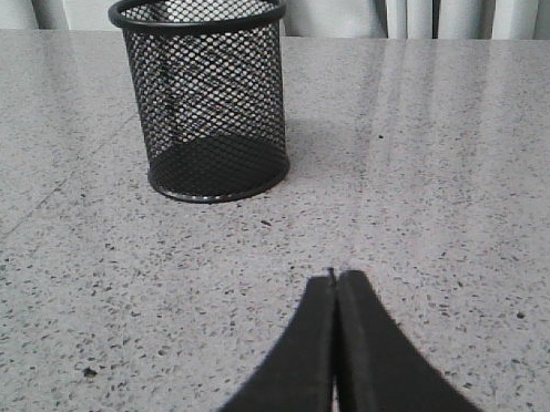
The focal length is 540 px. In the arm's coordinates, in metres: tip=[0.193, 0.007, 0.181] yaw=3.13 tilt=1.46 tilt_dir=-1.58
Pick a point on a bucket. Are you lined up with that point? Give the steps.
Bucket: pixel (203, 94)
Going straight down, the gripper lands: below the image
Error right in the image ≈ -0.064 m
Error up in the image ≈ 0.163 m
Image right, in the arm's axes = (cos(yaw), sin(yaw)) = (cos(3.13), sin(3.13)) = (-1.000, 0.012)
Image up, in the arm's axes = (-sin(yaw), cos(yaw)) = (-0.012, -1.000)
Move = error right * image right + error up * image up = -0.064 * (-1.000, 0.012) + 0.163 * (-0.012, -1.000) = (0.062, -0.164) m
Target = tip + move = (0.193, 0.007) + (0.062, -0.164) = (0.255, -0.157) m
Length of the move = sqrt(0.062^2 + (-0.164)^2) = 0.175 m
Lined up (within 0.02 m)? 0.175 >= 0.02, so no
